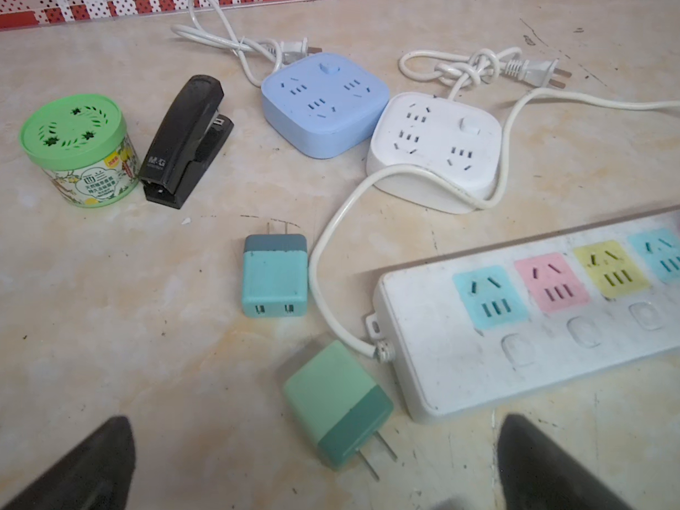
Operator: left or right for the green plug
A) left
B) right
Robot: B)
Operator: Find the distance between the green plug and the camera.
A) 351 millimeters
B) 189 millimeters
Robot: B)
